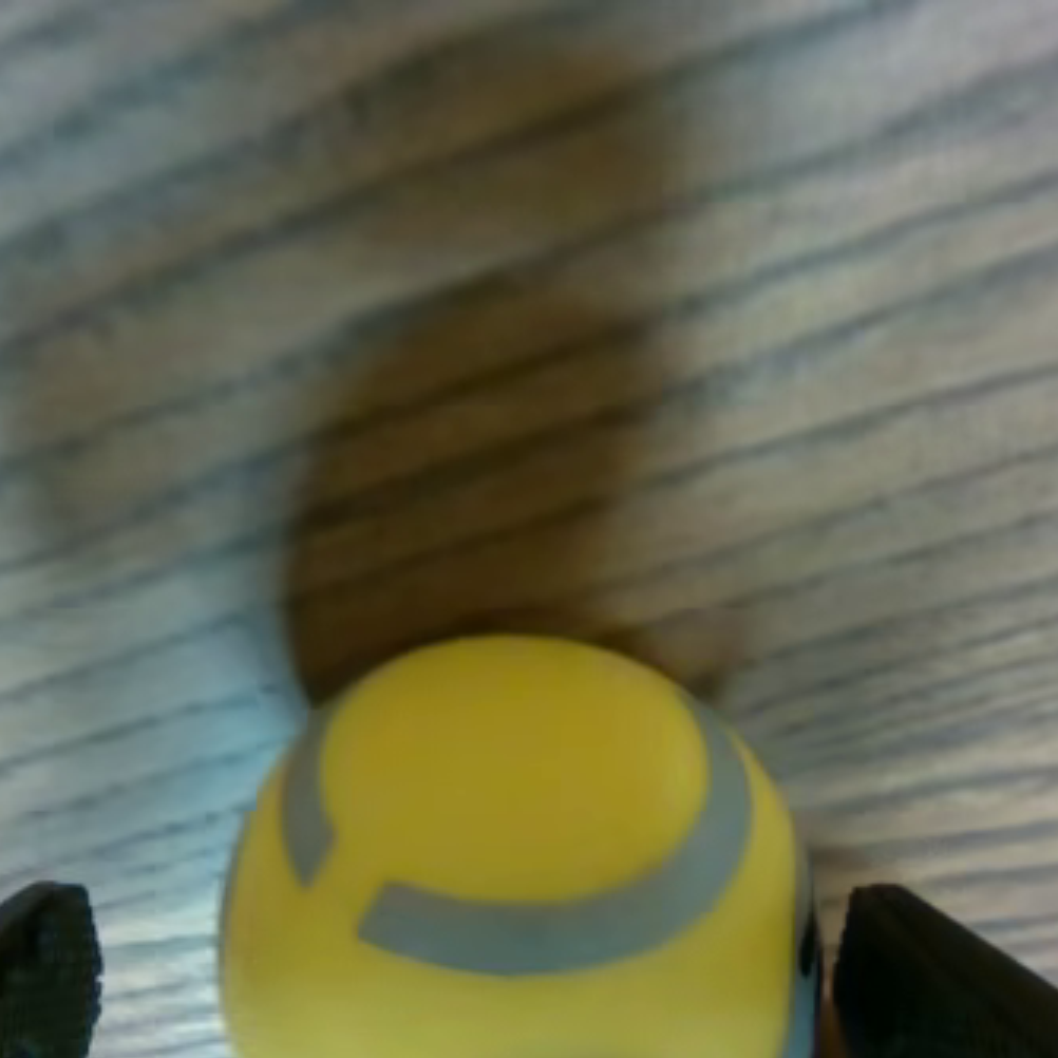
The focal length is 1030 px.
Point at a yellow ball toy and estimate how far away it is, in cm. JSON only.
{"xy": [517, 929], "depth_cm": 8.0}
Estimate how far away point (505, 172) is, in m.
0.099
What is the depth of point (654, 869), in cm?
8.2
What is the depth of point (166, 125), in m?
0.096
